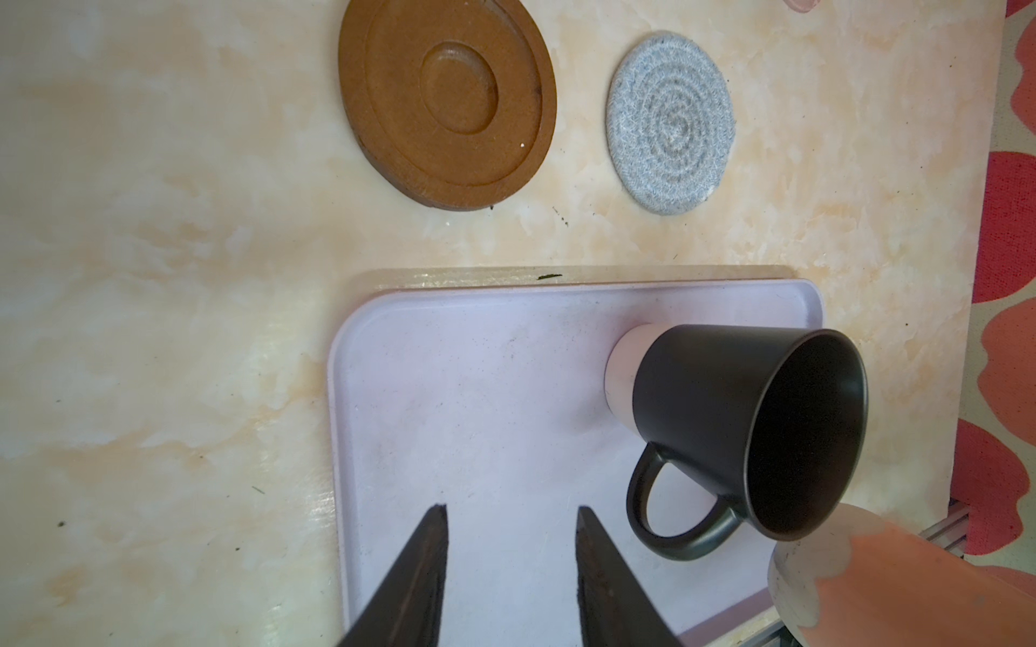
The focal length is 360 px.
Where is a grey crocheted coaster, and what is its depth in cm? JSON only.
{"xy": [670, 111], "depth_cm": 23.5}
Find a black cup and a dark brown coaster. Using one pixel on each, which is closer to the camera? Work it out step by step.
Black cup: pixel (742, 403), depth ≈ 14.7 cm
Dark brown coaster: pixel (444, 66), depth ≈ 18.0 cm
Compare the depths: 14.7 < 18.0
Closer to the camera: black cup
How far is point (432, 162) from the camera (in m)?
0.179
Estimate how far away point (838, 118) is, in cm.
31.5
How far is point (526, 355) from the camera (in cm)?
21.5
